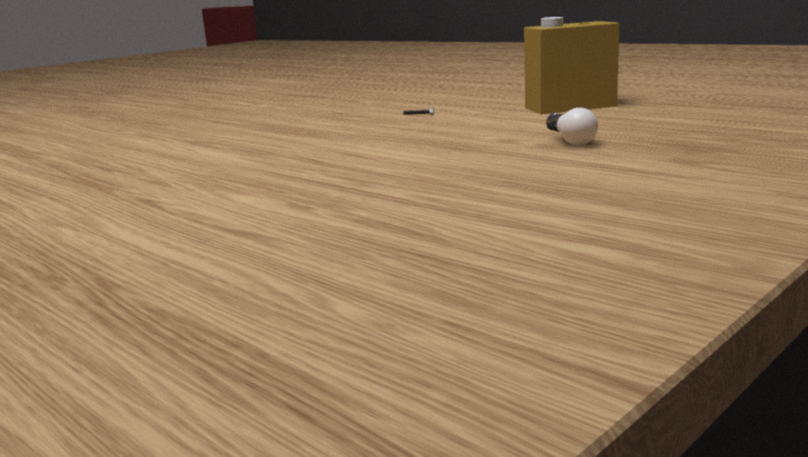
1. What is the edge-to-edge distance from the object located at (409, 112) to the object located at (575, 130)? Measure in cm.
14.3
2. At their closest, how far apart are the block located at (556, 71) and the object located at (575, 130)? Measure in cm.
9.3
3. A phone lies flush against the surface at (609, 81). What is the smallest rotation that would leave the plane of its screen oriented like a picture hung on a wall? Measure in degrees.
0
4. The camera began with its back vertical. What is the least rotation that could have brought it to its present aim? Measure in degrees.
18
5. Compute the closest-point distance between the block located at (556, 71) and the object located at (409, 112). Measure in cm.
7.7
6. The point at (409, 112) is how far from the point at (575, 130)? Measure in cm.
19.1
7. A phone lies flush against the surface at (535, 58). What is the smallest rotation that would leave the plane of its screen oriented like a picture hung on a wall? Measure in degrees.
0
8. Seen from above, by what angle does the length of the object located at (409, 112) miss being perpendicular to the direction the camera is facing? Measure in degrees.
7
